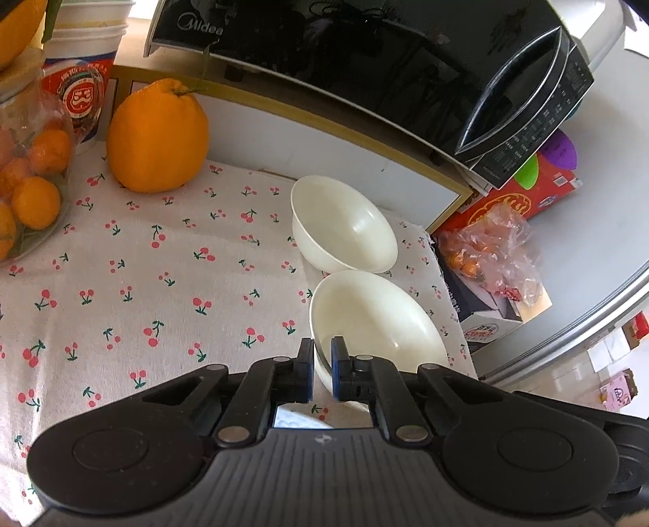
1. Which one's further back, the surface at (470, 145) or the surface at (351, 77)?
The surface at (470, 145).
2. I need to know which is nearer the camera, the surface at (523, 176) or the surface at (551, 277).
The surface at (523, 176).
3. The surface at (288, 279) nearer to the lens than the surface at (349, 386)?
No.
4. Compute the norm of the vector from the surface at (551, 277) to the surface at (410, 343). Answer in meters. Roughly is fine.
0.60 m.
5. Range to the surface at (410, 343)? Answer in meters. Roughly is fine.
0.19 m.
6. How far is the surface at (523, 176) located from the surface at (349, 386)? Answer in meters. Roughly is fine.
0.45 m.
